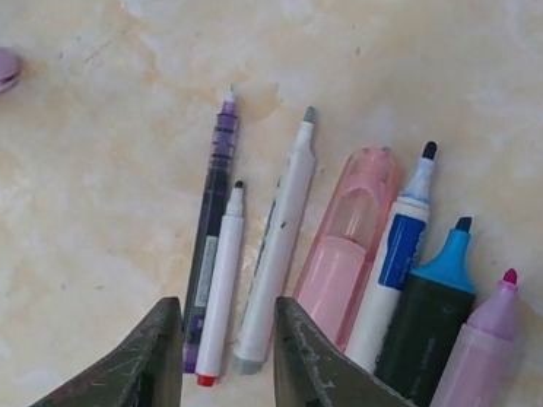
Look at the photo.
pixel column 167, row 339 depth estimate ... 0.113 metres
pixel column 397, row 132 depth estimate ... 0.260 metres
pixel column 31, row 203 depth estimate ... 0.292 metres
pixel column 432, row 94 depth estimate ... 0.259 metres
